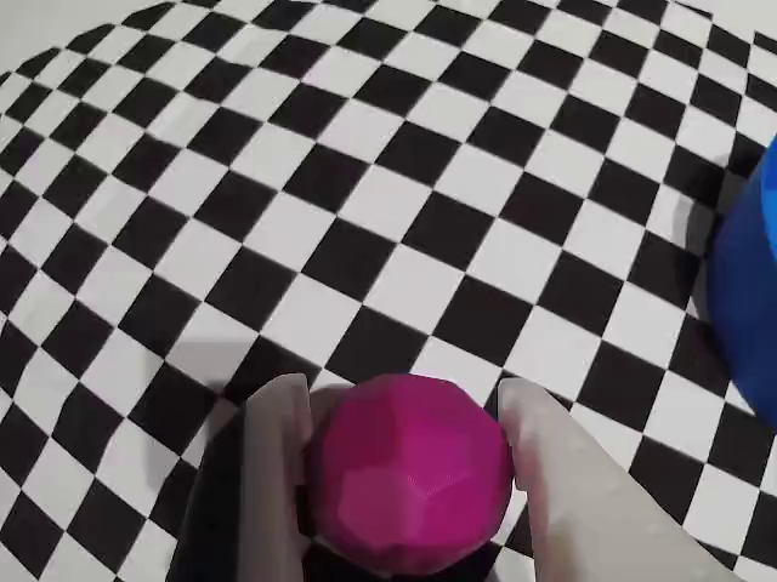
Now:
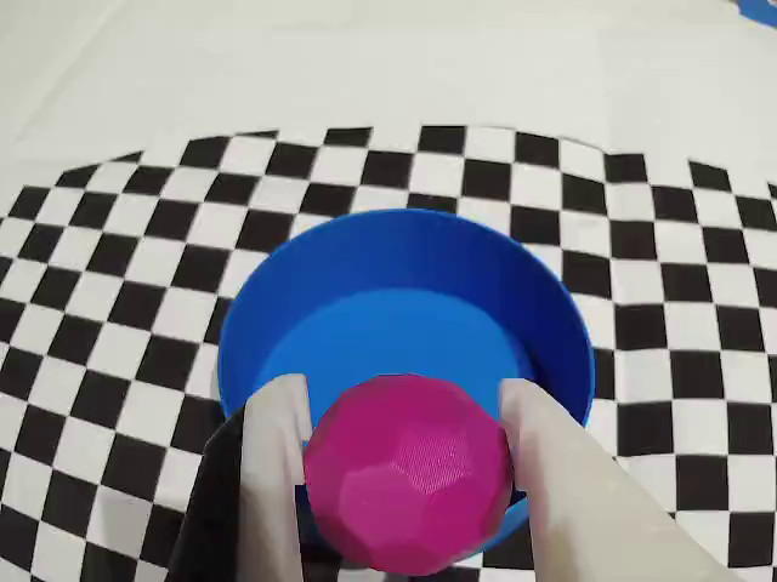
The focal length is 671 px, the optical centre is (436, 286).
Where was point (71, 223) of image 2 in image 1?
[489, 20]
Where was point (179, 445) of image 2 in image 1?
[639, 282]
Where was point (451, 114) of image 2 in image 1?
out of view
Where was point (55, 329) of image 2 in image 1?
[476, 119]
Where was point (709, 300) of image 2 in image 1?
out of view
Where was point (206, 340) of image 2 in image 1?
[668, 183]
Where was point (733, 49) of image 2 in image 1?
out of view
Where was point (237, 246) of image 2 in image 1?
[691, 104]
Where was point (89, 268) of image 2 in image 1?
[521, 70]
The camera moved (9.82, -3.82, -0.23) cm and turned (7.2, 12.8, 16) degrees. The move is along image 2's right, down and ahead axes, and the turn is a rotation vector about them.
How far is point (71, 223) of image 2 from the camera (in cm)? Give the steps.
Match in image 1: (489, 20)
Lens distortion: too large to triangulate
Estimated depth ≈ 24.0 cm
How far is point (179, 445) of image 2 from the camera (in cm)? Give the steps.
Match in image 1: (639, 282)
Lens distortion: too large to triangulate
Estimated depth ≈ 19.0 cm
